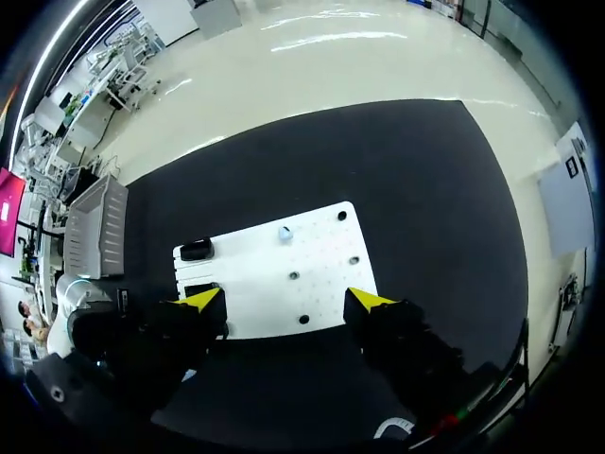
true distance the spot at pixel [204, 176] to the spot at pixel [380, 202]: 296 mm
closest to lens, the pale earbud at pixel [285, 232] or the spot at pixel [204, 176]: the pale earbud at pixel [285, 232]
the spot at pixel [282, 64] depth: 1492 mm
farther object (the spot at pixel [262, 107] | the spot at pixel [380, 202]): the spot at pixel [262, 107]
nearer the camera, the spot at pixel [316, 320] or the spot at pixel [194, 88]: the spot at pixel [316, 320]
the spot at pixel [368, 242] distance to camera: 254 mm
